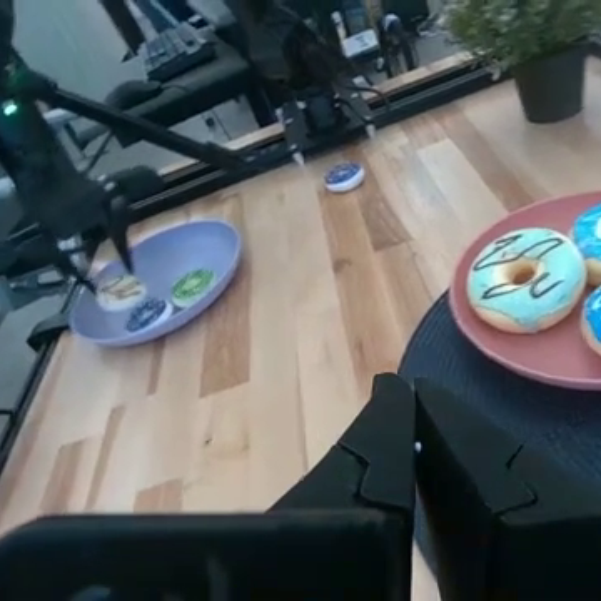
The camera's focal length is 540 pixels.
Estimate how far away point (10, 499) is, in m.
0.42
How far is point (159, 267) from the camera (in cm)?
62.2
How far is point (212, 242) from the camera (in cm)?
61.0
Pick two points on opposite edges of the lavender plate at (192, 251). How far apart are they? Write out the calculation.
Real size ≈ 18.7 cm
Edges: (90, 341), (232, 227)
Apparent size = √((232 - 90)² + (341 - 227)²) = 182 px
